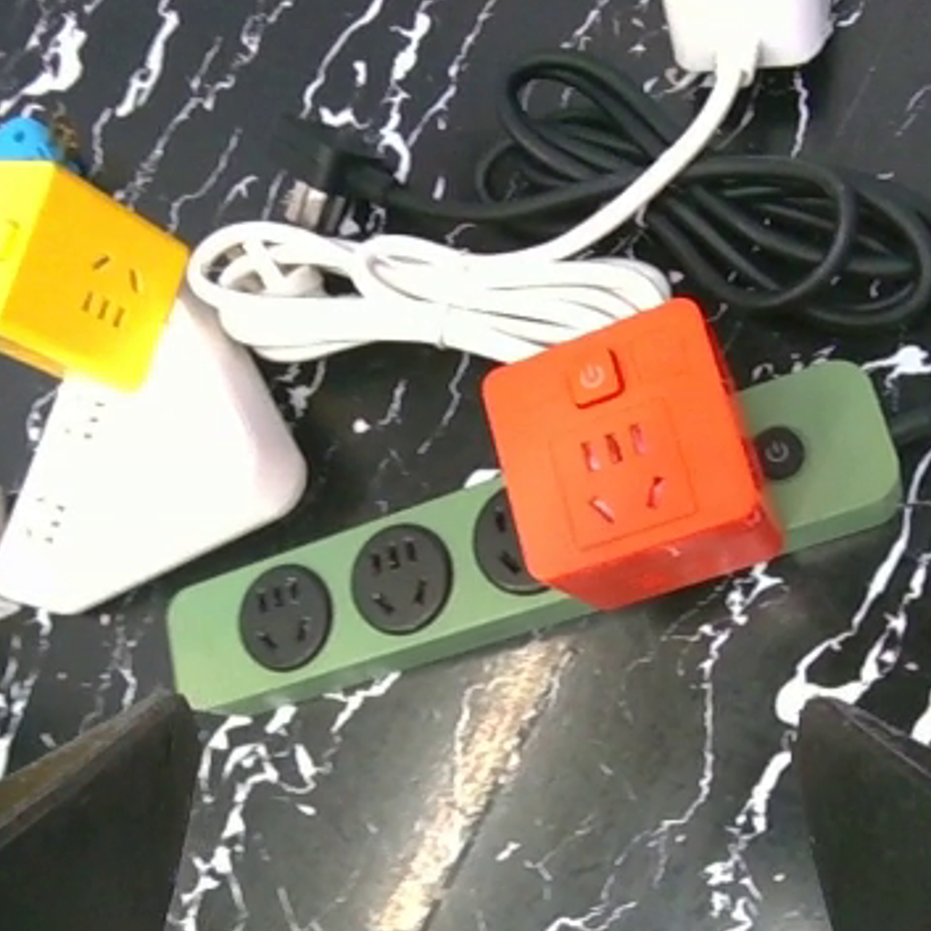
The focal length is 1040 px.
Query: To push the green strip seen at x=367, y=602 away from the red cube socket seen at x=626, y=454, which side of the green strip seen at x=367, y=602 does my hand go on, left or right, from the camera's view?
A: left
B: right
Result: B
Query: From the viewpoint of someone standing in front of the camera but facing toward the lens, on which side, left or right, does the green strip seen at x=367, y=602 sit relative to the red cube socket seen at x=626, y=454?
A: right
B: left
Result: A
